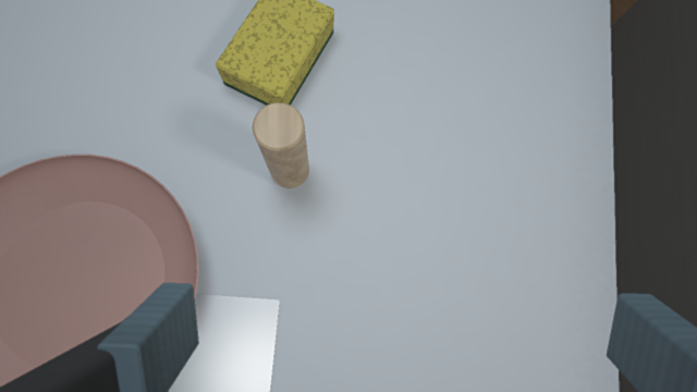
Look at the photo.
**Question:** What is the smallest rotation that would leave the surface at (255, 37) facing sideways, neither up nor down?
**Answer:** About 90 degrees

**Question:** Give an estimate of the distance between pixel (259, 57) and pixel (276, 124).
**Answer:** About 104mm

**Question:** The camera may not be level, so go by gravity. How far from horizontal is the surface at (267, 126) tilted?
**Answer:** About 0 degrees

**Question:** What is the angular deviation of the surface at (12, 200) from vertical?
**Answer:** About 58 degrees

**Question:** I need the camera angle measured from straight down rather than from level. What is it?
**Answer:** About 15 degrees

